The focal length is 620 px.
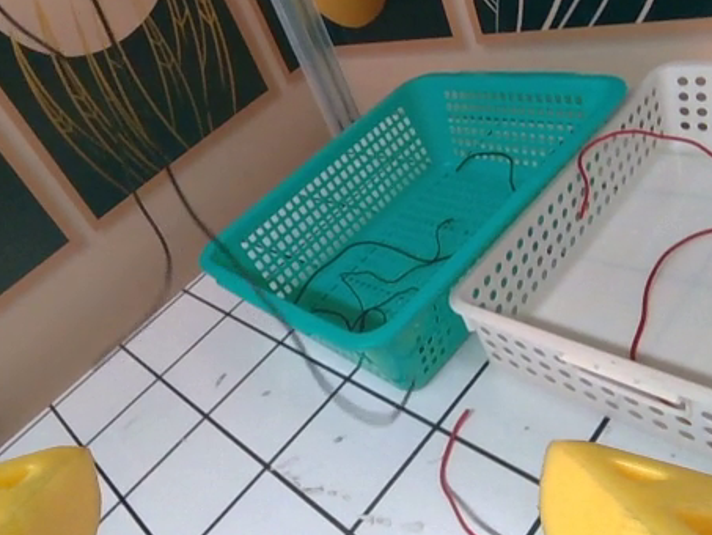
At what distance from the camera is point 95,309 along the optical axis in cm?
76.5

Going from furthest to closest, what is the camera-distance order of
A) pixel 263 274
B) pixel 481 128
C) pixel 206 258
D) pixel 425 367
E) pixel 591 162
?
1. pixel 481 128
2. pixel 263 274
3. pixel 206 258
4. pixel 591 162
5. pixel 425 367

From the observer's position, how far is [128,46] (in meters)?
0.727

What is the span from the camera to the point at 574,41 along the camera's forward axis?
653 mm

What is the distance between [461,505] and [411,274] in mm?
247

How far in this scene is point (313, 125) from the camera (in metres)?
0.945

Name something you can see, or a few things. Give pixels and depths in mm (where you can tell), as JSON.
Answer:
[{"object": "red cable", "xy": [462, 521]}, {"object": "teal basket", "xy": [337, 211], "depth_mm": 672}]

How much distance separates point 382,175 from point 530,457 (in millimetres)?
368

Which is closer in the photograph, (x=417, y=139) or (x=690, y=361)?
(x=690, y=361)

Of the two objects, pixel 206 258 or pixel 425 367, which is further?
pixel 206 258

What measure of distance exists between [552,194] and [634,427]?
0.185 metres

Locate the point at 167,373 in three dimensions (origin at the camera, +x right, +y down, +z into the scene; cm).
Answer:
(-19.9, 11.2, 64.3)

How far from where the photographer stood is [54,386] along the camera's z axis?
0.747m

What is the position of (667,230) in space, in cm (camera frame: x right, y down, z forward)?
(25.8, -3.1, 53.7)

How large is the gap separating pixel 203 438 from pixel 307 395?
102mm

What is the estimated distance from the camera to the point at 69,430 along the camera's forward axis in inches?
24.79

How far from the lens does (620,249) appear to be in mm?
540

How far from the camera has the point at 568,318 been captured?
50.5 centimetres
